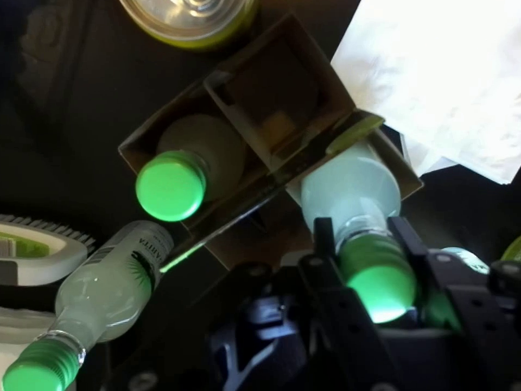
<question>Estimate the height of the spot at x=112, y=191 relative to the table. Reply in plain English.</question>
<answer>Its height is 0.0 centimeters.</answer>
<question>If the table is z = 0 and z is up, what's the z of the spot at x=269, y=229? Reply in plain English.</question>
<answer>Its height is 2.1 centimeters.</answer>
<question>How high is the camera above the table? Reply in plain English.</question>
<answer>The camera is at 31.7 centimeters.</answer>
